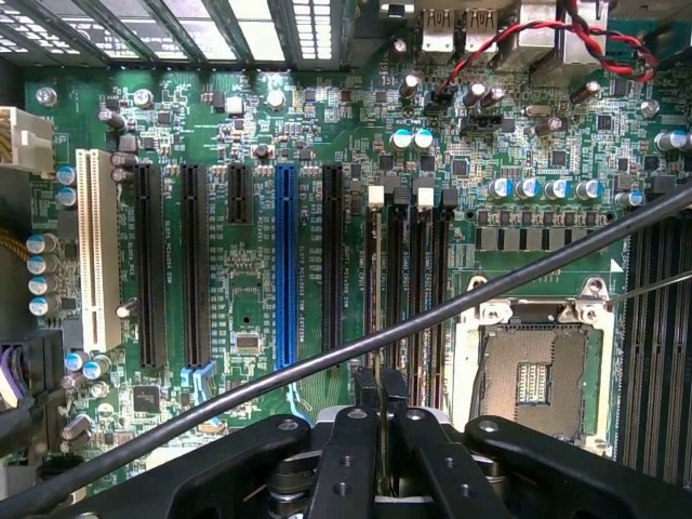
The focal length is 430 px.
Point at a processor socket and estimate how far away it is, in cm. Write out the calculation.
Pixel: (535, 384)
Opposite edges: (448, 364), (611, 366)
Span in the image = sqrt((611 - 448)**2 + (366 - 364)**2) = 163 px
Physical span ~ 7.9 cm
Distance from the camera = focal length * physical span / span in the image = 430 * 7.9 / 163 = 20.8 cm
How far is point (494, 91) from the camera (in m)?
0.180
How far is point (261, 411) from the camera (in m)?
0.200
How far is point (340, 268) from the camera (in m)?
0.192
